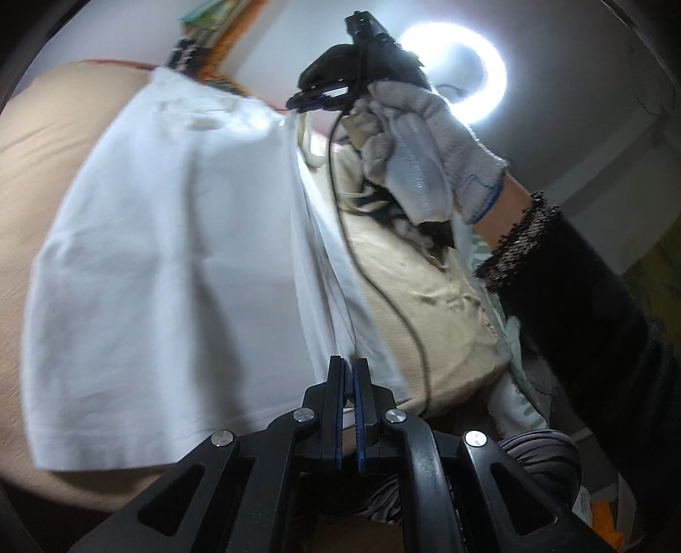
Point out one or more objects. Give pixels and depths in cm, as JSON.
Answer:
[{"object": "tan bed", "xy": [425, 306], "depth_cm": 36.0}, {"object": "white shirt", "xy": [170, 264], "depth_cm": 13.6}]

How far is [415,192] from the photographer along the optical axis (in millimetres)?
187

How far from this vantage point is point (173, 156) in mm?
182

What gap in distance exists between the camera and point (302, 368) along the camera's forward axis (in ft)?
0.544

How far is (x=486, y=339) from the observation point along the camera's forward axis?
493 millimetres

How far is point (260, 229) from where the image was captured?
0.208 meters

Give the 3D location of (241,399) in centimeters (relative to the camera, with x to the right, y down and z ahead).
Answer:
(-5.7, 5.9, 12.9)

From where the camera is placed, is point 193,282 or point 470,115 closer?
point 193,282

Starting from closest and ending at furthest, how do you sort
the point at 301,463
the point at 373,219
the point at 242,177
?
the point at 301,463 → the point at 242,177 → the point at 373,219

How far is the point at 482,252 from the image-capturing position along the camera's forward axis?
810 millimetres

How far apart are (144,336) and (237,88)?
0.532 meters

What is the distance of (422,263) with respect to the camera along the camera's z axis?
44.9 centimetres

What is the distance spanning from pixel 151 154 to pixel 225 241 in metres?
0.124

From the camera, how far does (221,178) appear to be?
21.2 cm

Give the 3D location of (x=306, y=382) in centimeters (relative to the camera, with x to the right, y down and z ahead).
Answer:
(-2.4, 5.8, 16.2)

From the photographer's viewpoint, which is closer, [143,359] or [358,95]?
[143,359]

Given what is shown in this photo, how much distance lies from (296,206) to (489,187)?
0.501 feet

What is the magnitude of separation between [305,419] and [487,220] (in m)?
0.192
